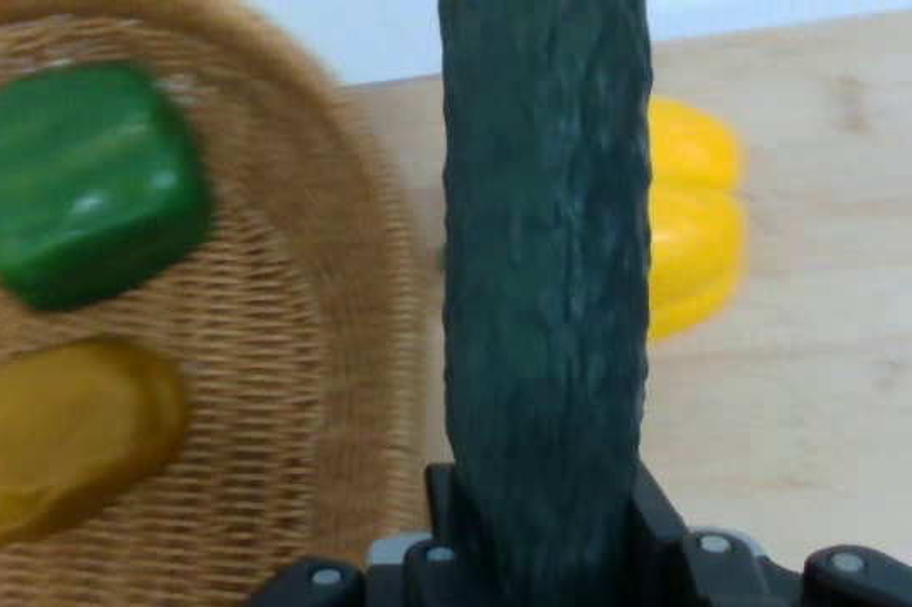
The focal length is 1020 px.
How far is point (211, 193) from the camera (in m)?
0.370
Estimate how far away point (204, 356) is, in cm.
38.0
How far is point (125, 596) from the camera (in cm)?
37.3
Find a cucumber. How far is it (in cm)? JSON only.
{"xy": [547, 76], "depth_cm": 15.2}
